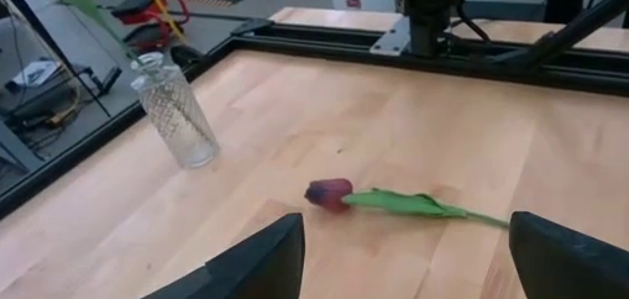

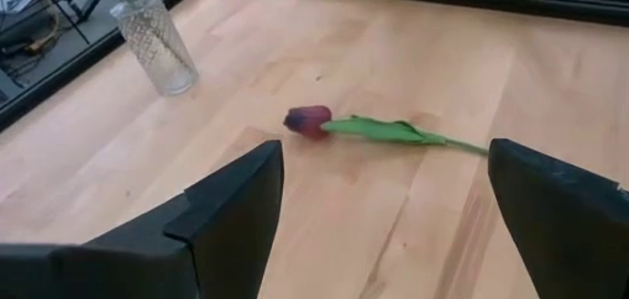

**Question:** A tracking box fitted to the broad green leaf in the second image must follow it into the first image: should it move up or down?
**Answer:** down

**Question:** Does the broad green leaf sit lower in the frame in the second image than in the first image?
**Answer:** no

